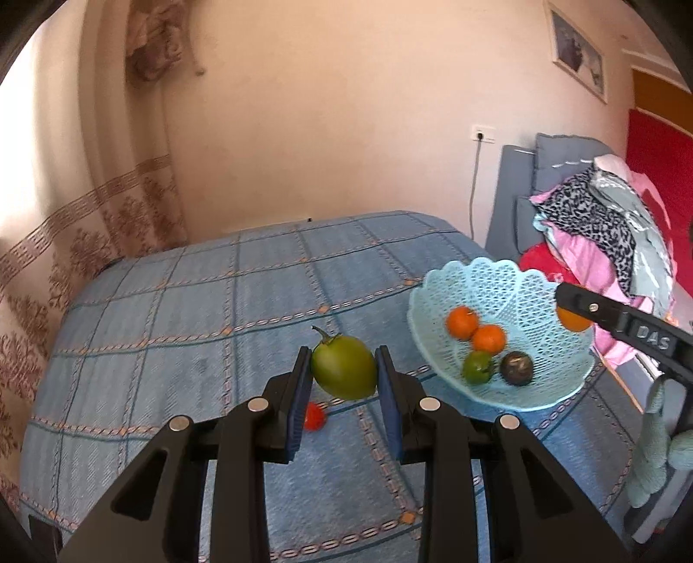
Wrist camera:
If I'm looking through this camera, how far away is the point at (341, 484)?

About 170 millimeters

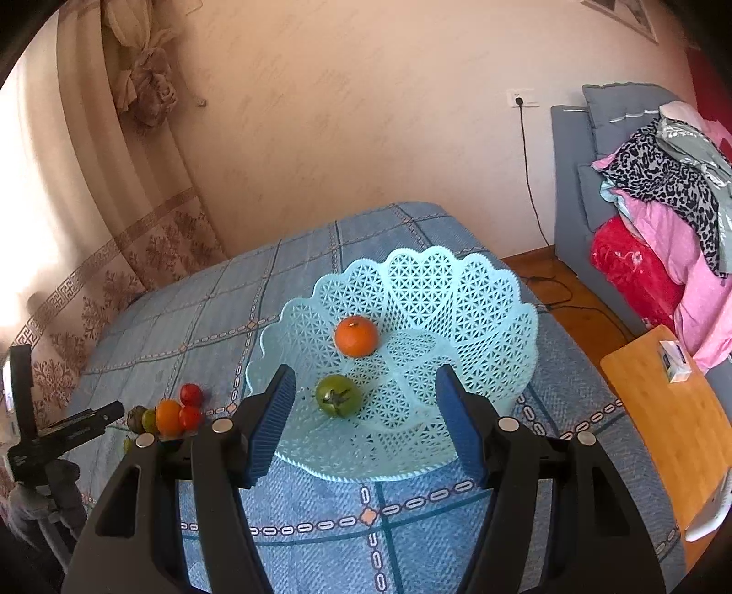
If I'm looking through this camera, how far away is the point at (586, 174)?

About 880 millimeters

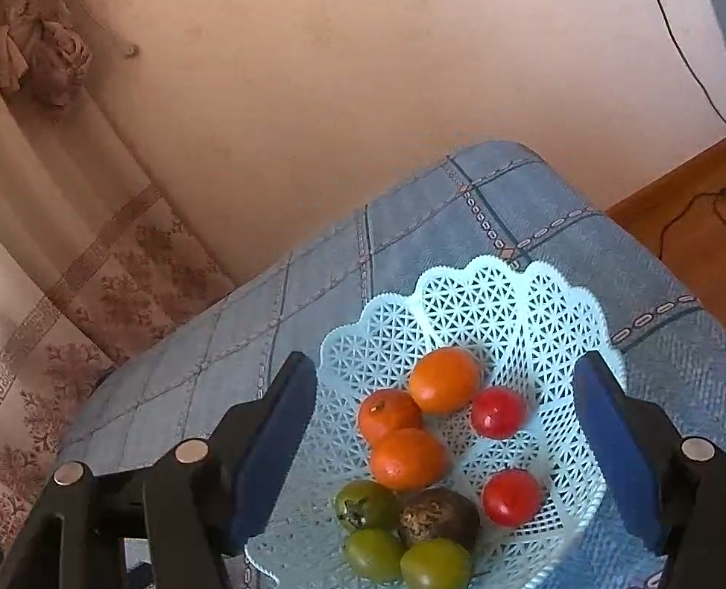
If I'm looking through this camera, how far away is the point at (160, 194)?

About 1198 millimeters

